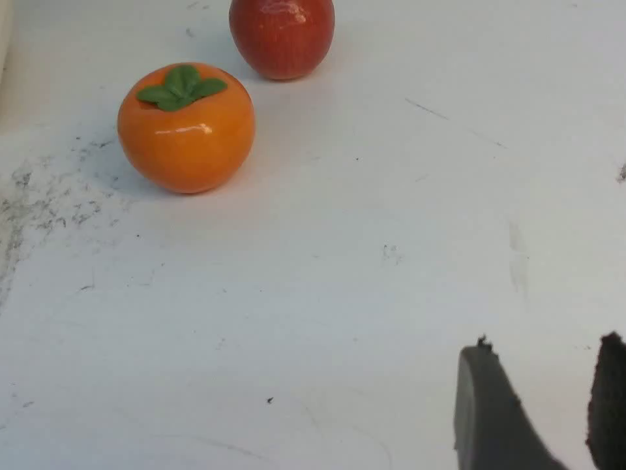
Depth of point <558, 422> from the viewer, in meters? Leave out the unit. 0.24
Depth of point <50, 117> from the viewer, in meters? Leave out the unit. 0.46
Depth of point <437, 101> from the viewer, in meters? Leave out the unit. 0.43
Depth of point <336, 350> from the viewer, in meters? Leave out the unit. 0.27
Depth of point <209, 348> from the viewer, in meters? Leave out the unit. 0.28
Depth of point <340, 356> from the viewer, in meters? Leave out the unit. 0.27
